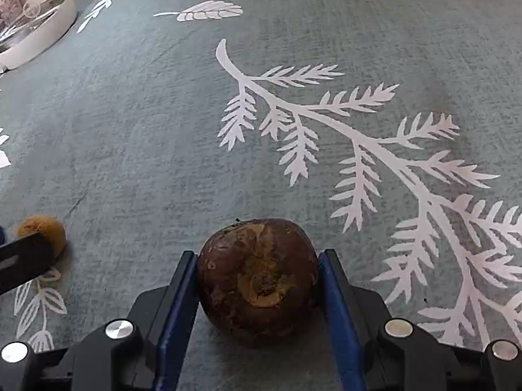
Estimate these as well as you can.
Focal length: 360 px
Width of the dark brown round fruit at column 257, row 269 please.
3.6 cm

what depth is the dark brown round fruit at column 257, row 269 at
10.5 cm

